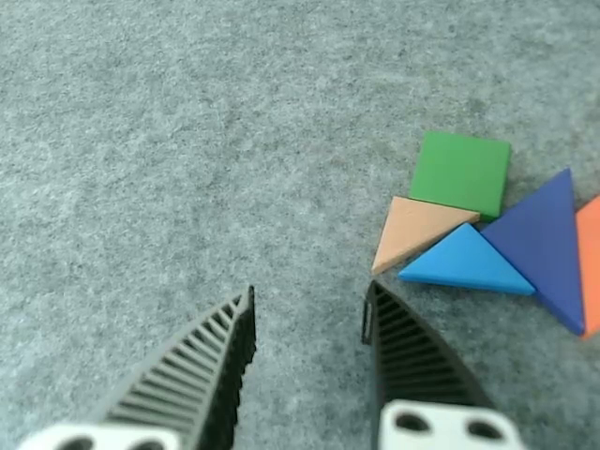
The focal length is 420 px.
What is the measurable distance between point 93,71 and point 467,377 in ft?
0.845

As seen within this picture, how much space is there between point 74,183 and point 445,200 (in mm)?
182

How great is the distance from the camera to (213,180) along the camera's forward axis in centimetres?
20.2

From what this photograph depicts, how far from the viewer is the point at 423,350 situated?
10.0 centimetres

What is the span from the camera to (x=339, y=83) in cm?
20.7

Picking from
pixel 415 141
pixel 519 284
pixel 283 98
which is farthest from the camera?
pixel 283 98

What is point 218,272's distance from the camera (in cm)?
18.1

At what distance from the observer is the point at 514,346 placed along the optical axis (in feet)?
0.478

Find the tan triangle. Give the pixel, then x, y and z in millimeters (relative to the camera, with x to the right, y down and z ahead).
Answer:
(416,231), at (45, 1, 161)

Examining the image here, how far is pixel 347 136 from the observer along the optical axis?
0.196 meters

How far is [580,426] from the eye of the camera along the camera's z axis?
0.434 ft

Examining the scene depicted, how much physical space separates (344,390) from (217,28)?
8.04 inches

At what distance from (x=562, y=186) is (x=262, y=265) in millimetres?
118

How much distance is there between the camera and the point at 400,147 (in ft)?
0.614

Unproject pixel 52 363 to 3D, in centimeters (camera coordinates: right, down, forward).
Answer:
(-10.5, 5.8, 18.1)

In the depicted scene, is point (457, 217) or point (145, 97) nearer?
point (457, 217)

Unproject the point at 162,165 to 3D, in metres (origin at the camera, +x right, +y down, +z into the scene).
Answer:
(-0.068, -0.031, 0.213)

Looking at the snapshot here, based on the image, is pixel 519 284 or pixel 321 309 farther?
pixel 321 309
